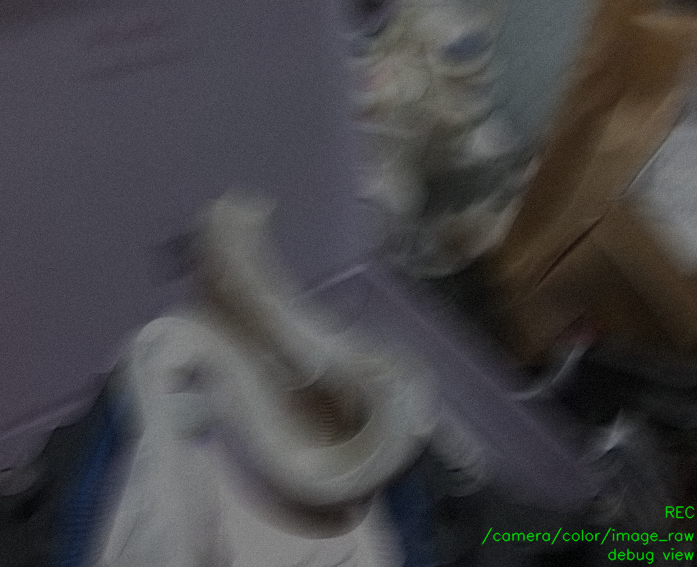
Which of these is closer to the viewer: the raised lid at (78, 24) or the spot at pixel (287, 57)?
The raised lid at (78, 24)
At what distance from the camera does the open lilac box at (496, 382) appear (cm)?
Approximately 24.4cm
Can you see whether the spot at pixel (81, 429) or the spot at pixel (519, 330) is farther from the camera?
The spot at pixel (519, 330)
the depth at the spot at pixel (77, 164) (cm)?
Approximately 15.0cm
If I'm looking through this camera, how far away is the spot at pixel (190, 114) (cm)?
Approximately 17.5cm
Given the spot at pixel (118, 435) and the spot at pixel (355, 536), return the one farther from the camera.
The spot at pixel (355, 536)
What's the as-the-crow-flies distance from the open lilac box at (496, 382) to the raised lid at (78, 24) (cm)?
Approximately 24.0cm
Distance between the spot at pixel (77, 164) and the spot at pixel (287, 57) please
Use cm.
Approximately 10.0cm
